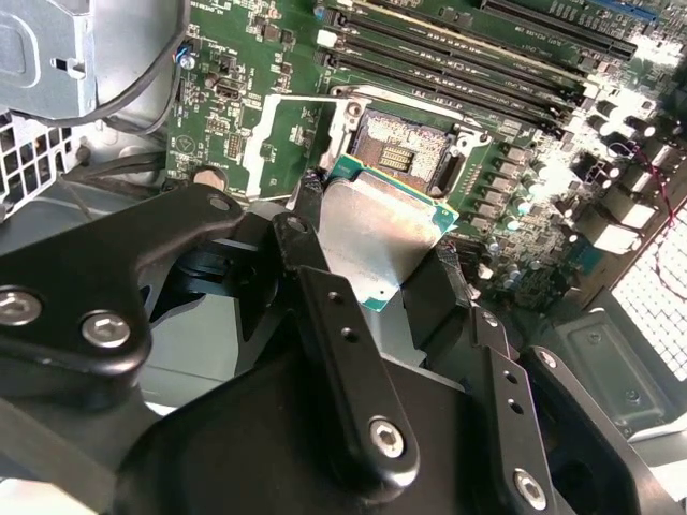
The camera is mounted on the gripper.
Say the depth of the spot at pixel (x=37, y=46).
Depth: 16.4 centimetres.

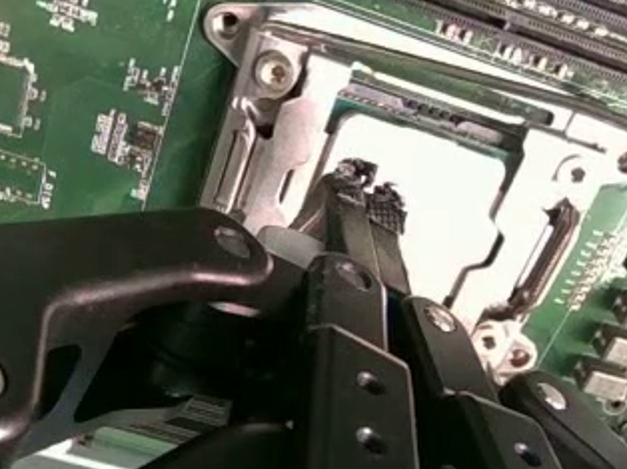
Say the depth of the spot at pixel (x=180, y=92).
Depth: 17.2 centimetres.

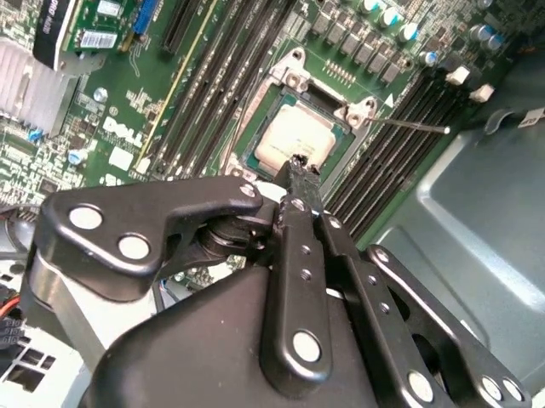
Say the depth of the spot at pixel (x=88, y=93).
Depth: 20.9 centimetres.

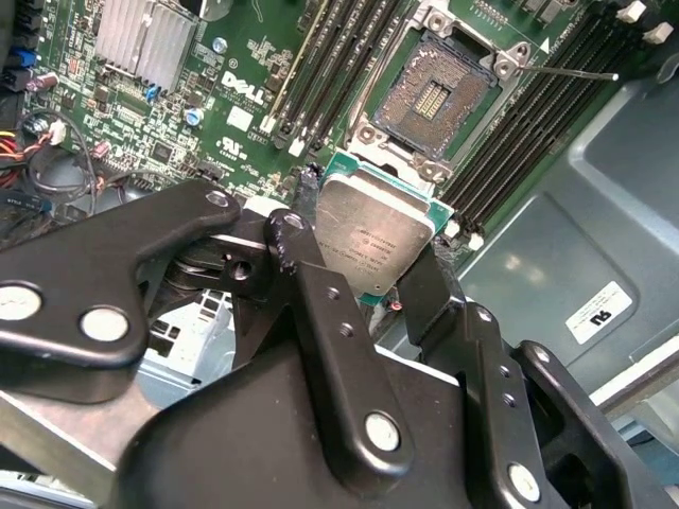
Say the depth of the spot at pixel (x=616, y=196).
Depth: 21.4 centimetres.

